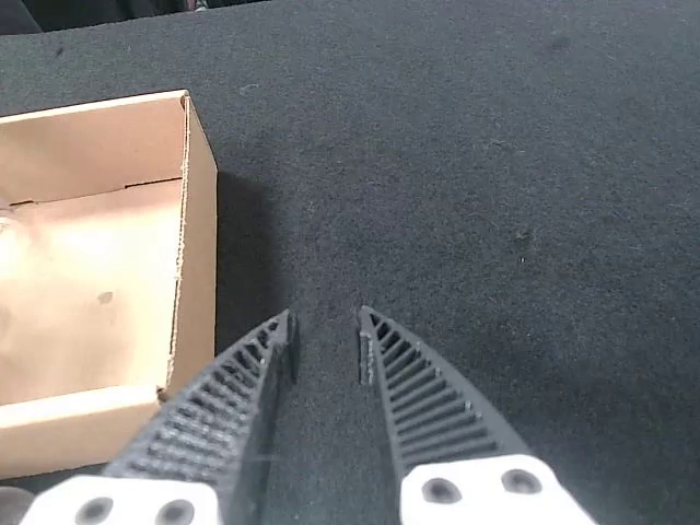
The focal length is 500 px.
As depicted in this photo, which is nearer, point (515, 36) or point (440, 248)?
point (440, 248)

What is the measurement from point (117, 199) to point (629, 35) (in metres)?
0.325

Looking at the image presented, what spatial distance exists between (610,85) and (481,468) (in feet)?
0.922

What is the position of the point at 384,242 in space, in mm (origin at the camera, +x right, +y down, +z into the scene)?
(20, -7, 241)

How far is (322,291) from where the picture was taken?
22.9cm

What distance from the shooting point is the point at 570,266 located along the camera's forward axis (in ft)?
0.735

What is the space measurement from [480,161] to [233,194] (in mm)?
134

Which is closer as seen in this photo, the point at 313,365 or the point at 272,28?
the point at 313,365

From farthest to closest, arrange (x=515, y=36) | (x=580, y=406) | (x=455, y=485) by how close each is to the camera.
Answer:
(x=515, y=36)
(x=580, y=406)
(x=455, y=485)

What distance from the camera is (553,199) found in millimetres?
246

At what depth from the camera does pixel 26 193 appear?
0.877 ft

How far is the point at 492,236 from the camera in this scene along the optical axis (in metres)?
0.237

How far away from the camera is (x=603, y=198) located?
0.244m

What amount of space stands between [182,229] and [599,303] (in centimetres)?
17.6

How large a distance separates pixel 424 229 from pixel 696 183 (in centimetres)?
13.5

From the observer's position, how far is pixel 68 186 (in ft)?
0.884

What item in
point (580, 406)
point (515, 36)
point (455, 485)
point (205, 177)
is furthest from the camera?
point (515, 36)

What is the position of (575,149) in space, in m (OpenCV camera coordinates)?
(0.122, -0.057, 0.264)

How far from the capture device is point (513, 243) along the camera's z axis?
0.234 metres

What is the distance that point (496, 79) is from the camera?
30.2cm

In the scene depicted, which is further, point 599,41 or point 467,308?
point 599,41

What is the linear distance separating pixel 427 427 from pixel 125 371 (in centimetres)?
16.7

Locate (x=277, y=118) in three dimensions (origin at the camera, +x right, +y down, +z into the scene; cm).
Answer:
(-4.1, -8.4, 30.3)
